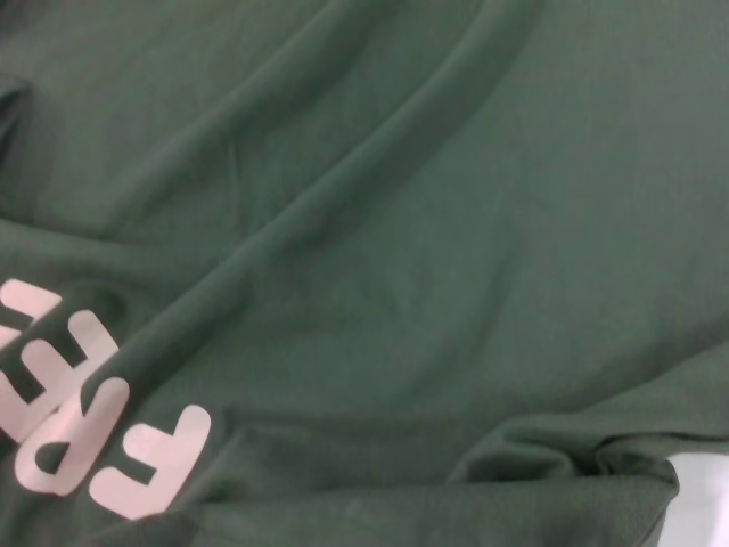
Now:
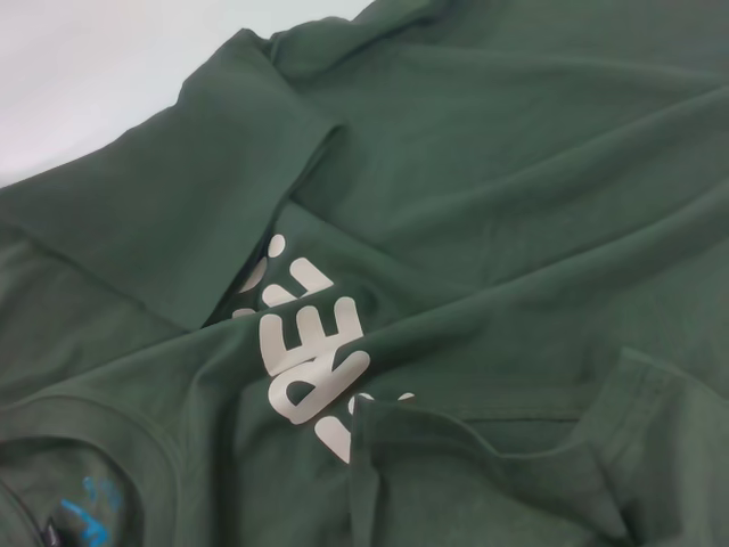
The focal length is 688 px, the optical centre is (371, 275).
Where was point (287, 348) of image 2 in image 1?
[28, 401]
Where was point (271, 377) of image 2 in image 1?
[18, 446]
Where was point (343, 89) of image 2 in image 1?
[9, 41]
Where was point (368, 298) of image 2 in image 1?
[109, 300]
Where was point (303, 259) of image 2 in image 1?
[12, 281]
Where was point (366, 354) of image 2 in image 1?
[120, 380]
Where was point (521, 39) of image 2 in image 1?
out of view
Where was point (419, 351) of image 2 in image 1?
[187, 348]
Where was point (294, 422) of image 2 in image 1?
[61, 493]
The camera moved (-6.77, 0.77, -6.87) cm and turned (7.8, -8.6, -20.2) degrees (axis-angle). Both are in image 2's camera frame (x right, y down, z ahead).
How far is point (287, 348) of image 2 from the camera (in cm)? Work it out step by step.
In image 1: (28, 401)
Lens distortion: small
Corrected for the turn = (28, 401) rotated by (-7.8, 8.6, 20.2) degrees = (104, 382)
Parallax in x = 104 − 287 = -183 px
Pixels from centre = 104 − 371 = -267 px
Depth = (focal length × move right − pixels from centre × move ahead) / parallax = (688 × (-6.77) − (-267) × (-6.87)) / (-183) = (-4657.76 − 1834.29) / (-183) = -6492.05 / (-183) = 35.5 cm
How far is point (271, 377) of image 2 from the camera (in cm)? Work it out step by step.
In image 1: (18, 446)
Lens distortion: small
Corrected for the turn = (18, 446) rotated by (-7.8, 8.6, 20.2) degrees = (79, 420)
Parallax in x = 79 − 271 = -192 px
Pixels from centre = 79 − 371 = -292 px
Depth = (focal length × move right − pixels from centre × move ahead) / parallax = (688 × (-6.77) − (-292) × (-6.87)) / (-192) = (-4657.76 − 2006.04) / (-192) = -6663.8 / (-192) = 34.7 cm
